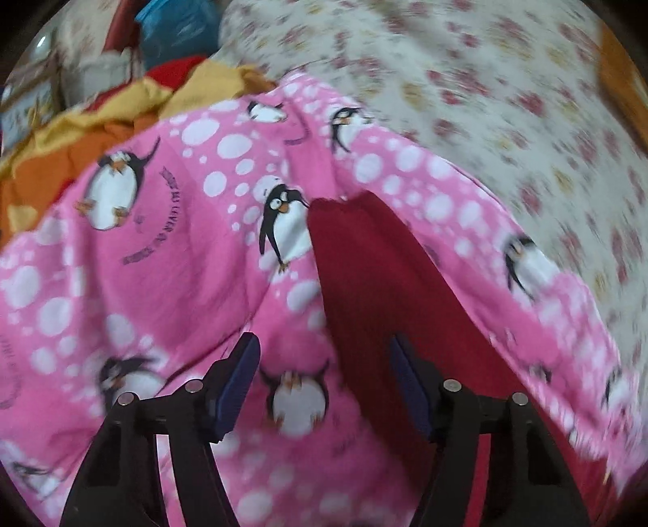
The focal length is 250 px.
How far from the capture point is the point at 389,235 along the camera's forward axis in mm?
168

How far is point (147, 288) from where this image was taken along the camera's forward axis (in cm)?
9.9

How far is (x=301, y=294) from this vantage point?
0.502ft

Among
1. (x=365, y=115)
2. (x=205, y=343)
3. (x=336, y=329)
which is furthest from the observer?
(x=365, y=115)

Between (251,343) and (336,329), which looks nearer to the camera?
(251,343)

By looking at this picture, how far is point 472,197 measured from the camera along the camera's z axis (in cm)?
16.0

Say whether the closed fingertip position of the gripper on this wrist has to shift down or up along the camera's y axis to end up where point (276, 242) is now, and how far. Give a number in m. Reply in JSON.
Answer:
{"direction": "up", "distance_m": 0.052}

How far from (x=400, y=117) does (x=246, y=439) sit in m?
0.262

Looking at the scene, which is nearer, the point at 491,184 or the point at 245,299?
the point at 245,299

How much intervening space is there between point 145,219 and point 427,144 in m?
0.210

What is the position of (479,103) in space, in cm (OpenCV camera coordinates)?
(15.2, -16.4, 16.6)

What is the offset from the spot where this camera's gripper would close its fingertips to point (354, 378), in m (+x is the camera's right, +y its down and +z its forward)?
(0.018, 0.027, 0.005)

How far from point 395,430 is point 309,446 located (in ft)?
0.159

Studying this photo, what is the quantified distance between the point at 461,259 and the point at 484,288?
3.1 cm

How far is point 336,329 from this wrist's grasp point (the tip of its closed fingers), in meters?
0.021

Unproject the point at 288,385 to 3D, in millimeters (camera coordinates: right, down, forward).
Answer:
(-20, 64, 129)

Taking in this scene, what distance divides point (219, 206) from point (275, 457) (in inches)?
5.35

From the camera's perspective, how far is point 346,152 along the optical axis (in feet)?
0.575

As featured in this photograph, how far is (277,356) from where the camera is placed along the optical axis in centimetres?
13.9

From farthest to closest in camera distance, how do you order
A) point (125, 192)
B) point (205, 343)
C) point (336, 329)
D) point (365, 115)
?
point (365, 115), point (336, 329), point (205, 343), point (125, 192)

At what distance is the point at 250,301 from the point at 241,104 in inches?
5.47

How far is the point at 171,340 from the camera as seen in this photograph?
0.110m

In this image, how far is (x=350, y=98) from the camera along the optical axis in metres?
0.192

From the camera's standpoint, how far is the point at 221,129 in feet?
0.401

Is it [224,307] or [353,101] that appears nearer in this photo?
[224,307]

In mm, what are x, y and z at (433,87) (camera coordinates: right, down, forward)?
(107, -179, 175)

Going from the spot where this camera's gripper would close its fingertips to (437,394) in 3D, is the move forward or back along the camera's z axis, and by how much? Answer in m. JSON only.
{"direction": "back", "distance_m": 0.058}
